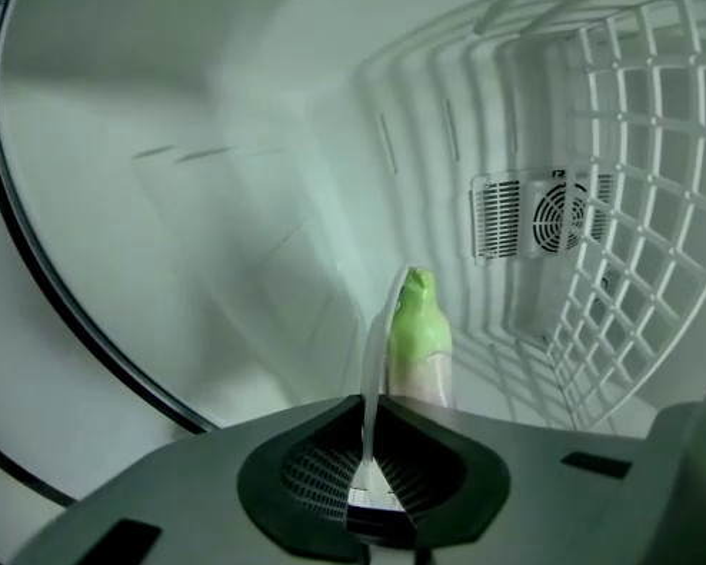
Operator: how far between pixel (326, 169) and pixel (438, 146)
(in centimetres) Format: JSON
Robot: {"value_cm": 11.3}
Operator: Distance of pixel (533, 212) from the lens, in centimetres? Format: JSON
Robot: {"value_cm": 19.2}
Operator: What's the distance between pixel (340, 451) and pixel (533, 212), in centimetres? Format: JSON
Robot: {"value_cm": 28.2}
Operator: From the camera, how far is pixel (508, 192), in centimetres? Format: JSON
Robot: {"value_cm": 19.0}
Operator: Who's closer to the camera, pixel (438, 146) or pixel (340, 451)? Format: JSON
Robot: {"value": "pixel (340, 451)"}
Operator: what is distance of pixel (558, 376) to the camera
(in centimetres) Format: JSON
Robot: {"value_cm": 20.1}
Operator: Estimate the distance between the camera and pixel (326, 160). (in centimetres) Format: JSON
Robot: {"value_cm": 20.2}
Operator: How far is pixel (508, 192) from pixel (558, 376), in centimetres? Format: JSON
Robot: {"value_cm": 24.6}
